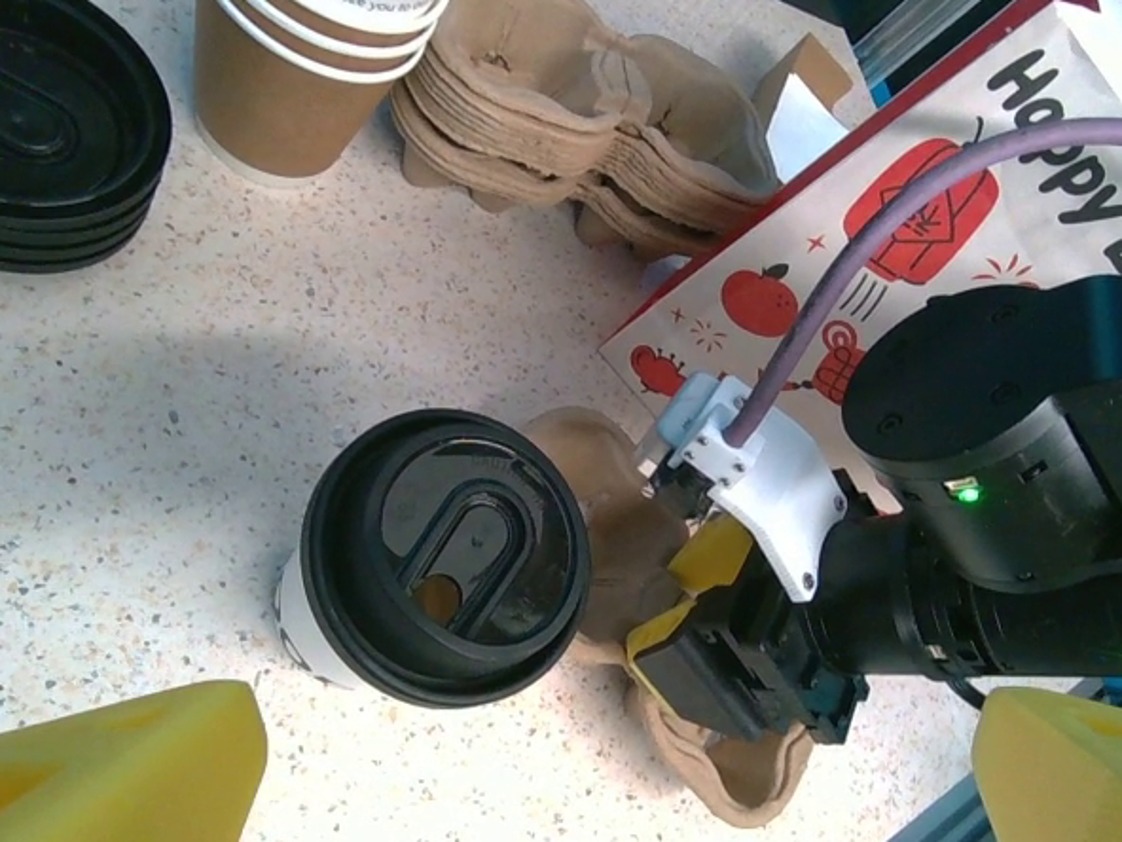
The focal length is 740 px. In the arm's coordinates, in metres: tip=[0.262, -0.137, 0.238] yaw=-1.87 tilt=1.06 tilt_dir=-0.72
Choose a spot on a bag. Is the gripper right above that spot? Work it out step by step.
Bag: at (1050, 219)
Spot straight below the gripper: (241, 768)
Offset right in the image ≈ 0.190 m
Offset up in the image ≈ 0.183 m
Image right, in the arm's axes = (cos(yaw), sin(yaw)) = (cos(-1.87), sin(-1.87)) = (-0.295, -0.956)
Image up, in the arm's axes = (-sin(yaw), cos(yaw)) = (0.956, -0.295)
Move = offset right × image right + offset up × image up = 0.190 × (-0.295, -0.956) + 0.183 × (0.956, -0.295) = (0.119, -0.236) m
Target = tip + move = (0.262, -0.137) + (0.119, -0.236) = (0.381, -0.373) m
Distance to move = √(0.119² + (-0.236)²) = 0.264 m
Lined up (within 0.02 m)? 0.264 ≥ 0.02, so no
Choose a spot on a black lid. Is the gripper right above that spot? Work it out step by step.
Black lid: at (444, 556)
Spot straight below the gripper: (241, 768)
Offset right in the image ≈ 0.019 m
Offset up in the image ≈ 0.053 m
Image right, in the arm's axes = (cos(yaw), sin(yaw)) = (cos(-1.87), sin(-1.87)) = (-0.295, -0.956)
Image up, in the arm's axes = (-sin(yaw), cos(yaw)) = (0.956, -0.295)
Move = offset right × image right + offset up × image up = 0.019 × (-0.295, -0.956) + 0.053 × (0.956, -0.295) = (0.045, -0.034) m
Target = tip + move = (0.262, -0.137) + (0.045, -0.034) = (0.307, -0.171) m
Distance to move = √(0.045² + (-0.034)²) = 0.056 m
Lined up (within 0.02 m)? 0.056 ≥ 0.02, so no
